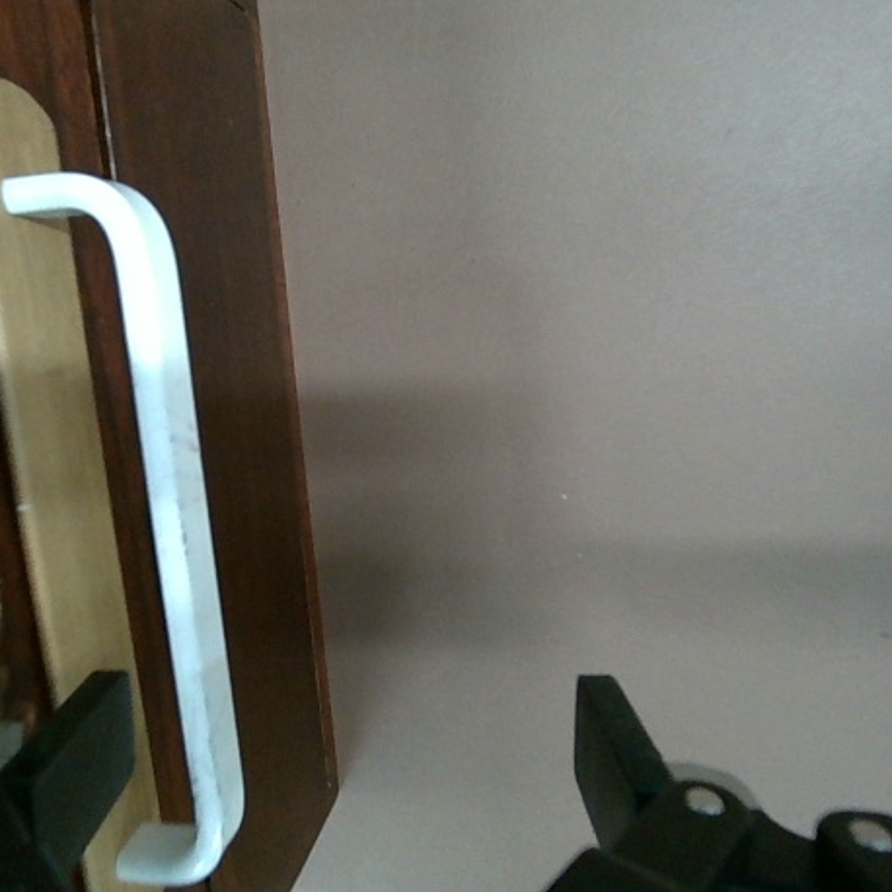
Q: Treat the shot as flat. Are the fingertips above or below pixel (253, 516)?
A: below
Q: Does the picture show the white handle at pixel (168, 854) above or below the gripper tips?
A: below
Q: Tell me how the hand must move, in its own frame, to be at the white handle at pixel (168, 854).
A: 44 mm to the left, then 37 mm down, then 8 mm forward
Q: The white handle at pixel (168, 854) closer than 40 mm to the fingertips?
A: no
